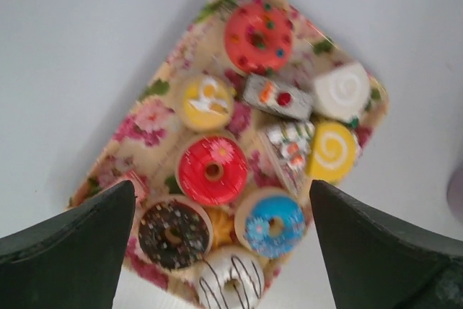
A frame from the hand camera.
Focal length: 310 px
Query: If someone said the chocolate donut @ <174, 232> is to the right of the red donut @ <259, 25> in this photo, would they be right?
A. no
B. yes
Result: A.
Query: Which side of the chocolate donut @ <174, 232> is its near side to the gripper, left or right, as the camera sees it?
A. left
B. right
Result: B.
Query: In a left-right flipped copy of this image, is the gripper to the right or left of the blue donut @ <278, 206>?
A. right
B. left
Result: A.
